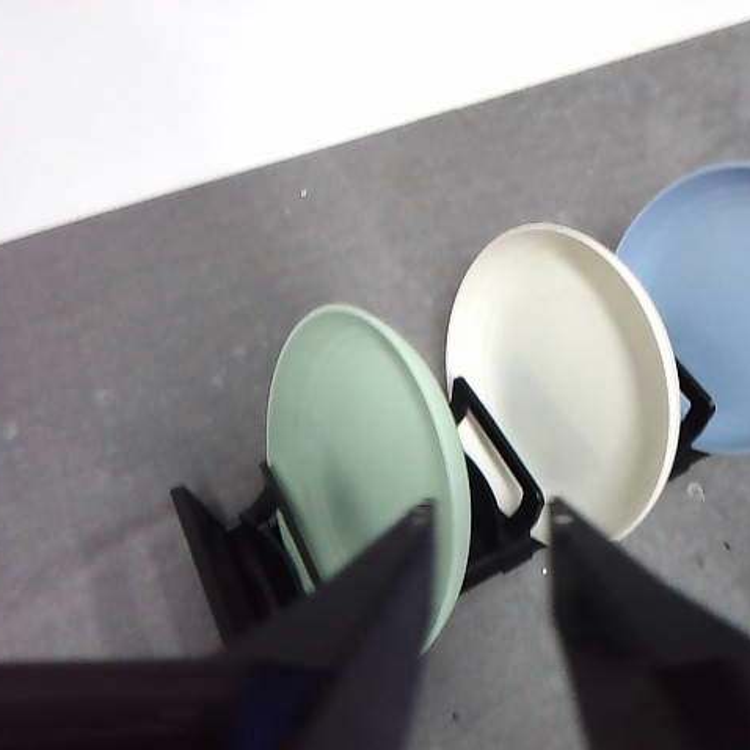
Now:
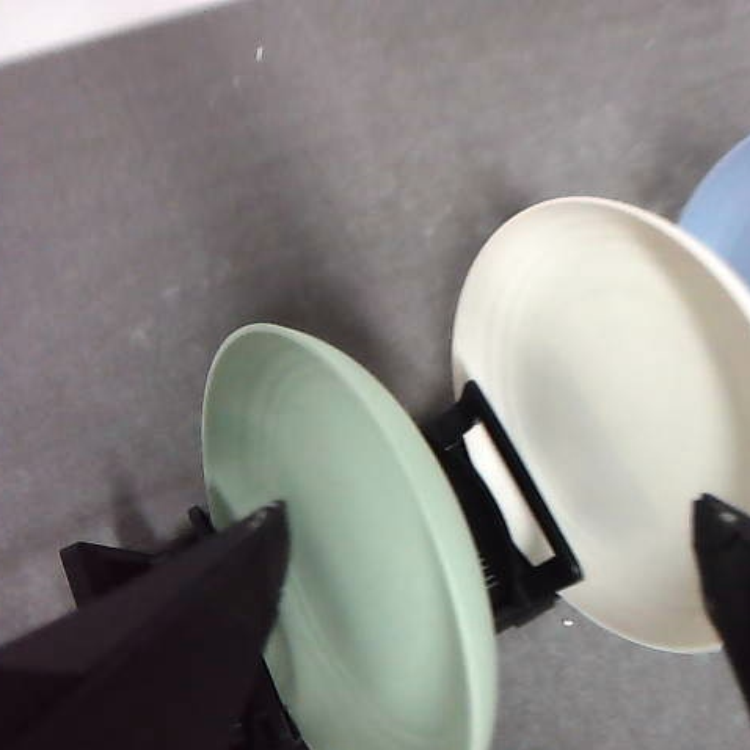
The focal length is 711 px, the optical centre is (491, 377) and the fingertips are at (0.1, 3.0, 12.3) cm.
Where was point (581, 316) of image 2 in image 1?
[532, 321]
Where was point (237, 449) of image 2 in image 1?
[292, 433]
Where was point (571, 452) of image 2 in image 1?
[533, 422]
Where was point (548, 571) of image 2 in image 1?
[521, 515]
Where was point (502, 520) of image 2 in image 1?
[489, 491]
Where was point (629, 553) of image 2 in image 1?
[579, 487]
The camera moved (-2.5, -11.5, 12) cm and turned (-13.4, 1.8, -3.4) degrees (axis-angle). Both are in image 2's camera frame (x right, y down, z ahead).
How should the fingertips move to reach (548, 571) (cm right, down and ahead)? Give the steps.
Match in image 1: (521, 515)
Lens distortion: small
With the camera's turn undone = (521, 515) rotated by (13.4, -1.8, 3.4) degrees = (495, 348)
Shift in y = 348 - 571 = -223 px
Pixels from centre = 348 - 377 = -29 px
Depth = (focal length × move down - pixels from centre × move ahead) / shift = (711 × (-11.5) - (-29) × 12) / (-223) = (-8176.5 - (-348)) / (-223) = -7828.5 / (-223) = 35.1 cm
Right of the camera = (x - centre x) × depth / focal length = (548 - 491) × 35.1 / 711 = 2.8 cm
Down from the camera = (y - centre y) × depth / focal length = (571 - 377) × 35.1 / 711 = 9.6 cm
Offset = (right, down, depth) - fingertips = (2.8, 9.6, 35.1) - (0.1, 3.0, 12.3) = (2.7, 6.6, 22.8) cm
Between the fingers? no
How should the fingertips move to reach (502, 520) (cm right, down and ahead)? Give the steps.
Match in image 1: (489, 491)
Lens distortion: small
With the camera's turn undone = (489, 491) rotated by (13.4, -1.8, 3.4) degrees = (465, 323)
Shift in y = 323 - 520 = -197 px
Pixels from centre = 323 - 377 = -54 px
Depth = (focal length × move down - pixels from centre × move ahead) / shift = (711 × (-11.5) - (-54) × 12) / (-197) = (-8176.5 - (-648)) / (-197) = -7528.5 / (-197) = 38.2 cm
Right of the camera = (x - centre x) × depth / focal length = (502 - 491) × 38.2 / 711 = 0.6 cm
Down from the camera = (y - centre y) × depth / focal length = (520 - 377) × 38.2 / 711 = 7.7 cm
Offset = (right, down, depth) - fingertips = (0.6, 7.7, 38.2) - (0.1, 3.0, 12.3) = (0.5, 4.7, 25.9) cm
Between the fingers? no
